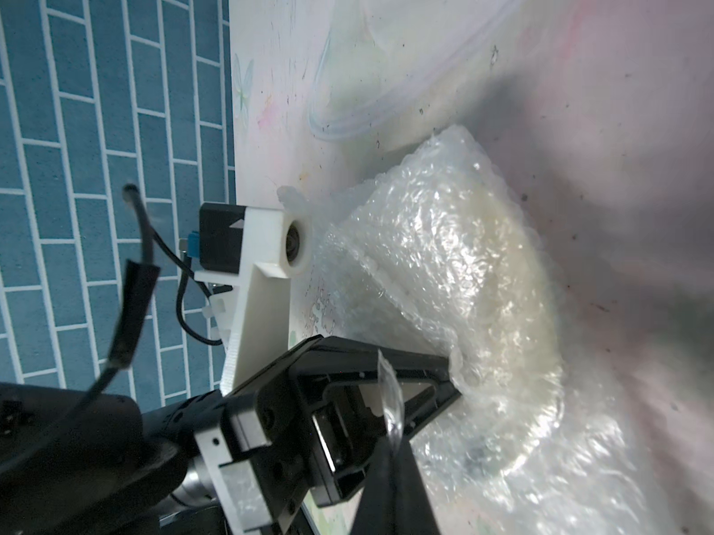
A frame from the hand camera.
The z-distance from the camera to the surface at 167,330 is 591mm.
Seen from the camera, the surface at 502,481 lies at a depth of 122mm.
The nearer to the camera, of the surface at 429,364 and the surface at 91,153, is the surface at 429,364.
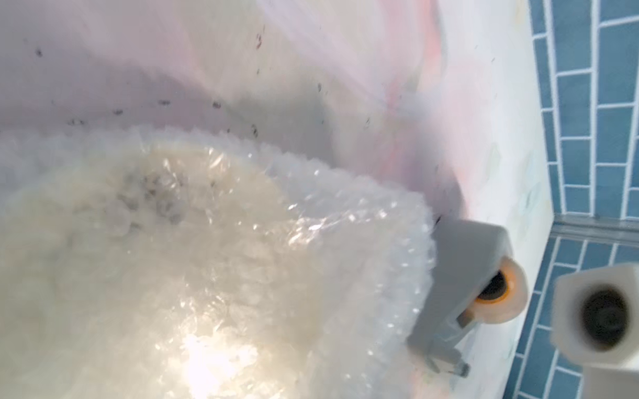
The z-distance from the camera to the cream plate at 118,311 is 106mm.
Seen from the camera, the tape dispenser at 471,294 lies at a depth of 274mm.
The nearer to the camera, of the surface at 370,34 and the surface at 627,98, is the surface at 370,34.
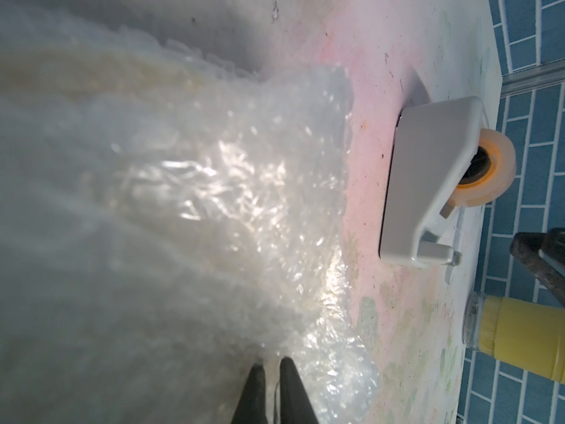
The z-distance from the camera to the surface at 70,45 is 56mm.
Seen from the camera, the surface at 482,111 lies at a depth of 164mm.
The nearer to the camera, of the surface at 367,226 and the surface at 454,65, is the surface at 367,226.
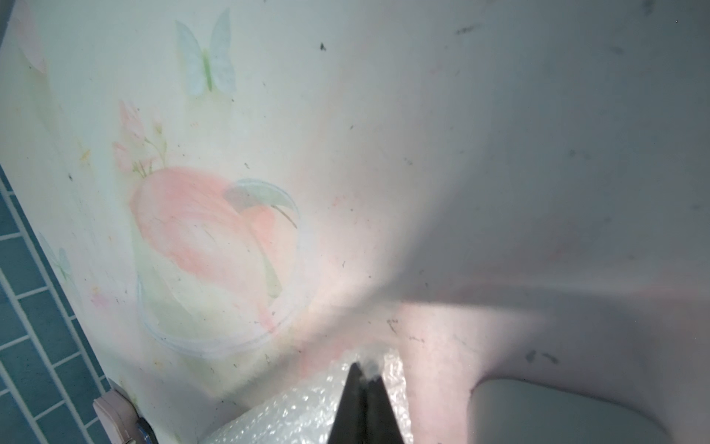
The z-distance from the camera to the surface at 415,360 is 115mm.
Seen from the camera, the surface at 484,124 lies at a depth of 79mm.
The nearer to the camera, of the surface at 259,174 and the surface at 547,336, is the surface at 547,336.
